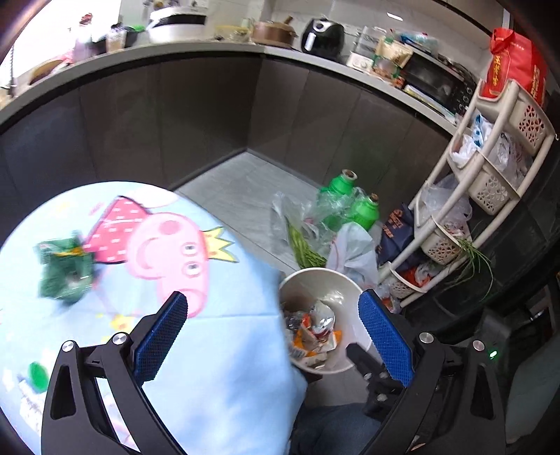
How far is the surface at (185, 87) to the surface at (298, 396)?
A) 59.4 cm
B) 107.7 cm
C) 195.3 cm
B)
How much distance separates the camera from the surface at (298, 396)?
A) 17.9 cm
B) 30.0 cm
A)
Depth reading at the surface at (345, 261)?
A) 85.2 cm
B) 181.2 cm
C) 40.0 cm
D) 18.8 cm
A)
is the surface at (424, 387) nearer to camera compared to the surface at (305, 351)
A) Yes
B) No
A)
What distance is the surface at (184, 396) from the camera at?
A) 14.8 cm
B) 29.9 cm
A)
What's the range from the camera to the surface at (346, 155)?
A) 339.0 cm
B) 193.9 cm
C) 110.9 cm
D) 63.4 cm
C)
Camera distance of the surface at (185, 87)?
A) 116.4 cm
B) 186.4 cm
C) 72.7 cm
C)
